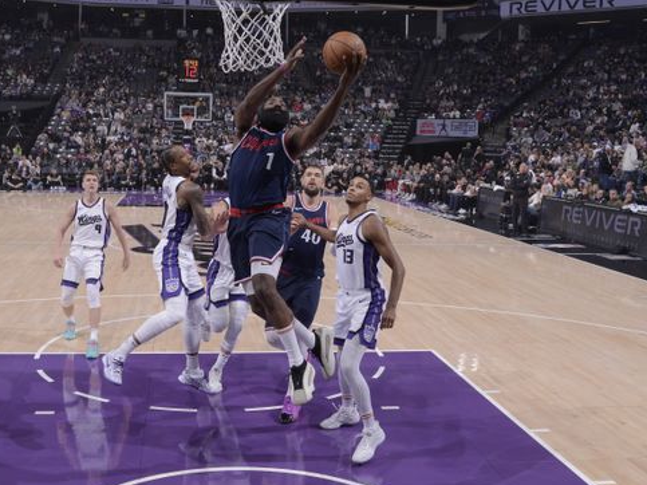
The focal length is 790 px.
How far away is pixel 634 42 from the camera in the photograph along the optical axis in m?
34.8

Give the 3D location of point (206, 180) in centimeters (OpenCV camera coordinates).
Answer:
(-409, -218, 2751)

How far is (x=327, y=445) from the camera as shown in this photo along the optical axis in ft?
17.1

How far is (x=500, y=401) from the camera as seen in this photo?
6.33 metres

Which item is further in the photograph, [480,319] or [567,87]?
[567,87]

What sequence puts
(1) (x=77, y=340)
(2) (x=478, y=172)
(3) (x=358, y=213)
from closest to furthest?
(3) (x=358, y=213) < (1) (x=77, y=340) < (2) (x=478, y=172)

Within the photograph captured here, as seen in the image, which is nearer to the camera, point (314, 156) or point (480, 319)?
point (480, 319)

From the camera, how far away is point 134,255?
13490 millimetres

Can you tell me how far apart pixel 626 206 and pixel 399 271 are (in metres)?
12.0

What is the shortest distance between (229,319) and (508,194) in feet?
47.3

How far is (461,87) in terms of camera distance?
35675 millimetres

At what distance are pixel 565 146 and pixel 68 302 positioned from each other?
22.7m

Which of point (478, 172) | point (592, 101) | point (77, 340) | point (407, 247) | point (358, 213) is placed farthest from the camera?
point (592, 101)

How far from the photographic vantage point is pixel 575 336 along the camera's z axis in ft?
28.4

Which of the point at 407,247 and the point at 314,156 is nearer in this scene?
the point at 407,247

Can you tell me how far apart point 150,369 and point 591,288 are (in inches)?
282

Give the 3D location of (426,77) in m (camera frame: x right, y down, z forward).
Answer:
(4.83, -7.80, 37.66)

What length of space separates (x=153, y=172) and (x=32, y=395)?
23.2m

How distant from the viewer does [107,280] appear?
11.3 metres

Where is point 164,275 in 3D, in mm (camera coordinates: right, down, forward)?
(-1261, 260, 6189)

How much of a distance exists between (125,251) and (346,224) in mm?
2995

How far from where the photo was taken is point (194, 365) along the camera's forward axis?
634cm

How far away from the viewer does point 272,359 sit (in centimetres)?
727
